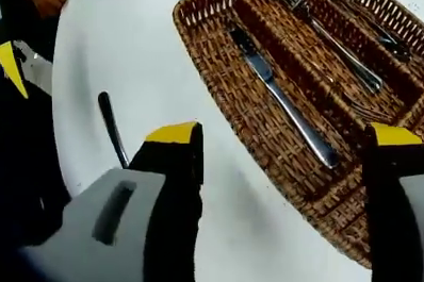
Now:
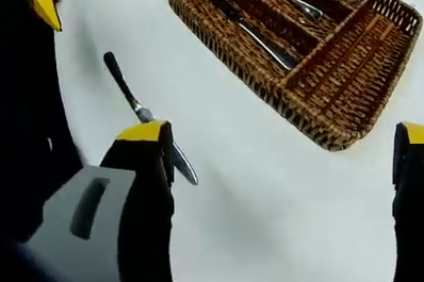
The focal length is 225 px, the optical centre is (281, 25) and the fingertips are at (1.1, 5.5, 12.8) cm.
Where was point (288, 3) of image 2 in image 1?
[339, 60]
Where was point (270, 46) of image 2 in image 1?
[307, 128]
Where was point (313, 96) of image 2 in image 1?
[350, 200]
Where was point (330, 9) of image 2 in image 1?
[393, 78]
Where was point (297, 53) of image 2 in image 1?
[342, 143]
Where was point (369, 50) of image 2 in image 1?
out of view
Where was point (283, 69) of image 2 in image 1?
[320, 164]
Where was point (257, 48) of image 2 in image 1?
[289, 128]
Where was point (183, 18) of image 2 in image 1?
[197, 65]
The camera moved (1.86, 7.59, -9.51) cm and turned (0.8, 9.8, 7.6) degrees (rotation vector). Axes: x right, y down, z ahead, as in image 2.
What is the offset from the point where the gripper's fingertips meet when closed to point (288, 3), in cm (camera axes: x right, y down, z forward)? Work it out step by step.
Same point in image 1: (339, 60)
Lens distortion: small
Without the rotation = (339, 60) rotated by (-0.8, -9.8, -7.6) degrees = (304, 57)
Shift in y = 57 - 3 = 54 px
Pixels from centre = 57 - 25 = 32 px
Depth = (focal length × move down - pixels from centre × move ahead) / shift = (225 × 7.59 - 32 × (-9.51)) / 54 = (1707.75 - (-304.32)) / 54 = 2012.07 / 54 = 37.3 cm
Right of the camera = (x - centre x) × depth / focal length = (288 - 281) × 37.3 / 225 = 1.2 cm
Down from the camera = (y - centre y) × depth / focal length = (3 - 25) × 37.3 / 225 = -3.6 cm
From the fingertips = (right, down, depth) - fingertips = (1.2, -3.6, 37.3) - (1.1, 5.5, 12.8) = (0.1, -9.1, 24.5) cm
If I closed now, would that point be between the fingertips? no
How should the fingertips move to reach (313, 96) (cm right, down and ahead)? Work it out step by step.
Same point in image 1: (350, 200)
Lens distortion: too large to triangulate
Depth by eye ≈ 26.0 cm
Right of the camera ≈ 3.9 cm
Down from the camera ≈ 8.5 cm
From the fingertips = (right, down, depth) - fingertips = (3.9, 8.5, 26.0) - (1.1, 5.5, 12.8) = (2.8, 3.0, 13.2) cm
If I closed now, would that point be between the fingertips? no
